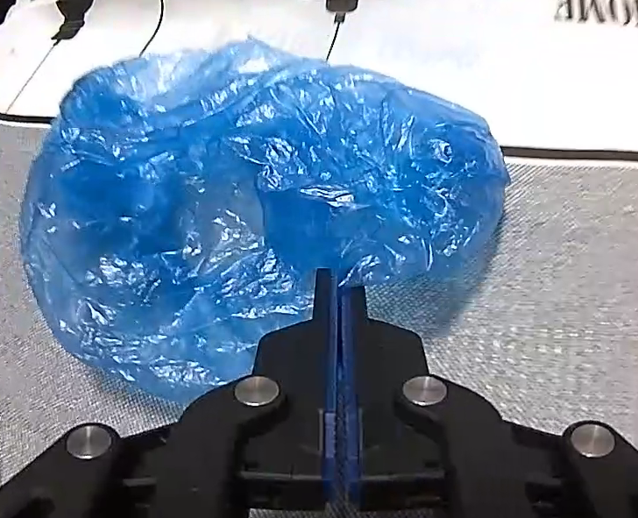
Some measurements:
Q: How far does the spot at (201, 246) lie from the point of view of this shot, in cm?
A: It's 13.3 cm away.
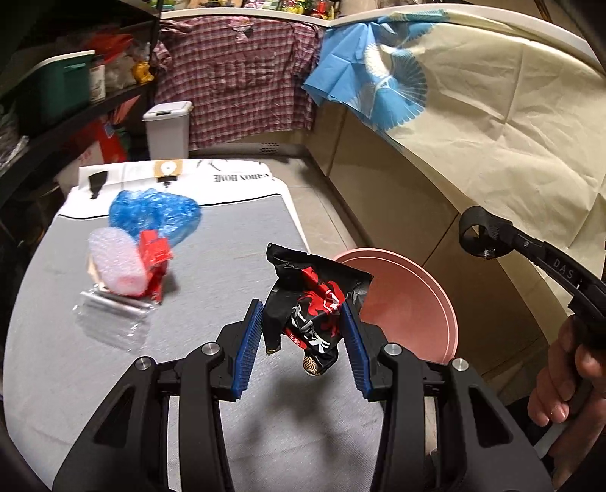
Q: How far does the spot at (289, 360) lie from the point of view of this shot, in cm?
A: It's 20.1 cm away.
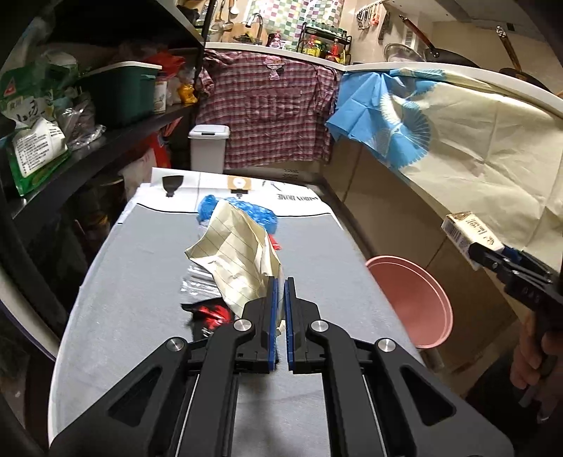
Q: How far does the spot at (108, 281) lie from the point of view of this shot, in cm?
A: It's 22.6 cm away.
